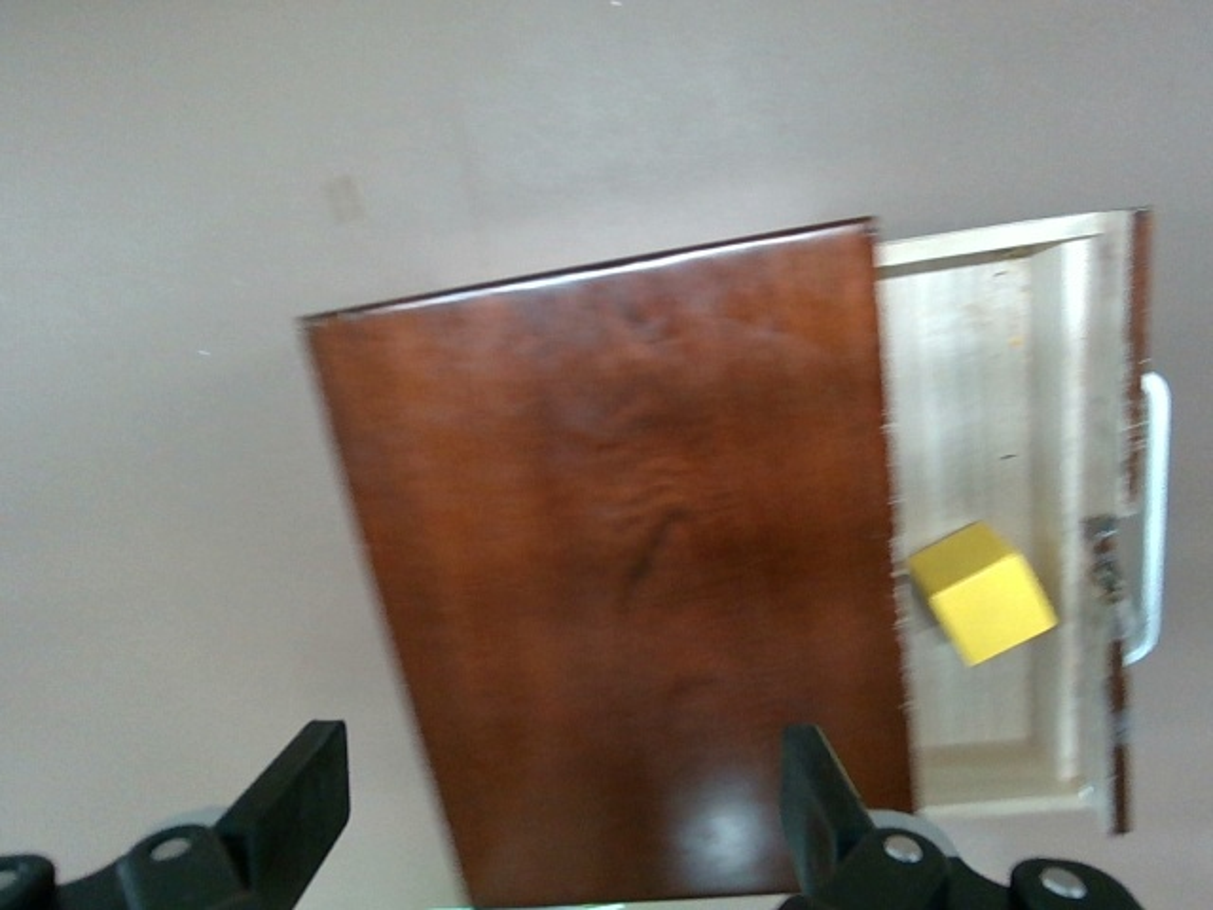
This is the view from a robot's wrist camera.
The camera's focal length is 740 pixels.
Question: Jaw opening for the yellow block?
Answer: 2.1 inches

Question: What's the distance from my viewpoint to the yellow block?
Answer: 15.0 inches

